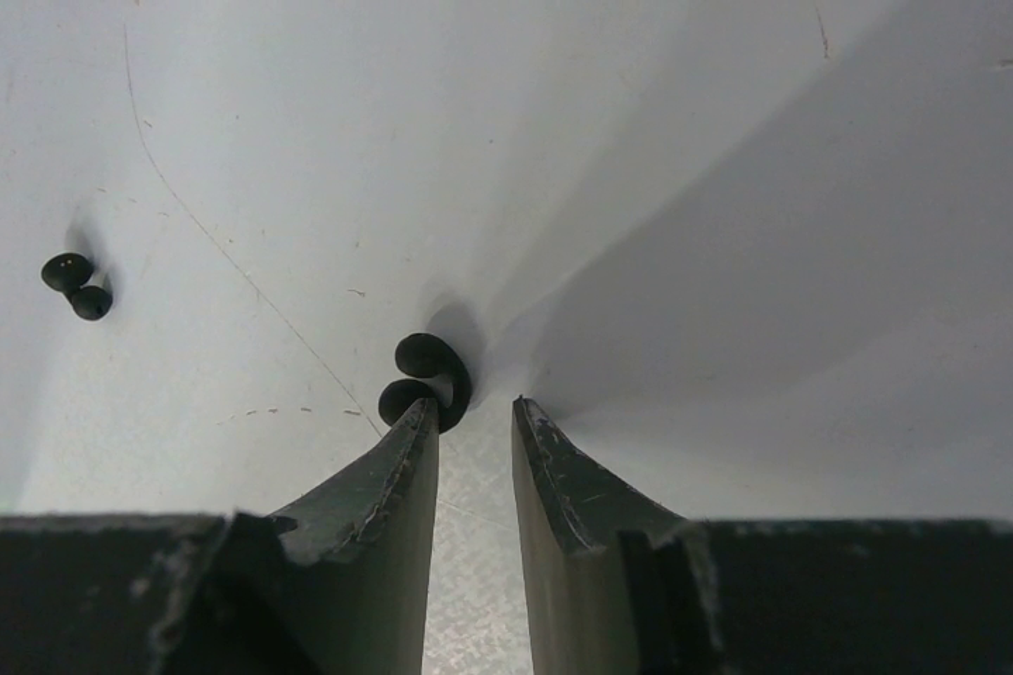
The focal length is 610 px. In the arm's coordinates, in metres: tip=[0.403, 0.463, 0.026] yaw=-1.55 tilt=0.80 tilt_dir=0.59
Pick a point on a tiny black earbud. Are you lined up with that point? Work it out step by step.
Tiny black earbud: pixel (68, 270)
Going straight down, the gripper lands at: (489, 400)
Error right in the picture ≈ -0.169 m
Error up in the picture ≈ 0.025 m
Picture right, in the arm's axes = (cos(yaw), sin(yaw)) = (cos(-1.55), sin(-1.55)) = (0.021, -1.000)
Picture up, in the arm's axes = (-sin(yaw), cos(yaw)) = (1.000, 0.021)
Move = error right · picture right + error up · picture up = -0.169 · (0.021, -1.000) + 0.025 · (1.000, 0.021) = (0.021, 0.170) m
New position = tip + move = (0.403, 0.463) + (0.021, 0.170) = (0.424, 0.633) m
Distance to move = √(0.021² + 0.170²) = 0.171 m
Lined up (within 0.02 m)? 0.171 ≥ 0.02, so no
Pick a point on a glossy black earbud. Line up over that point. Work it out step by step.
Glossy black earbud: pixel (425, 357)
Going straight down, the gripper lands at: (489, 400)
Error right in the picture ≈ -0.016 m
Error up in the picture ≈ 0.010 m
Picture right, in the arm's axes = (cos(yaw), sin(yaw)) = (cos(-1.55), sin(-1.55)) = (0.021, -1.000)
Picture up, in the arm's axes = (-sin(yaw), cos(yaw)) = (1.000, 0.021)
Move = error right · picture right + error up · picture up = -0.016 · (0.021, -1.000) + 0.010 · (1.000, 0.021) = (0.010, 0.016) m
New position = tip + move = (0.403, 0.463) + (0.010, 0.016) = (0.413, 0.479) m
Distance to move = √(0.010² + 0.016²) = 0.019 m
Lined up before the move (within 0.02 m)? 0.019 < 0.02, so yes
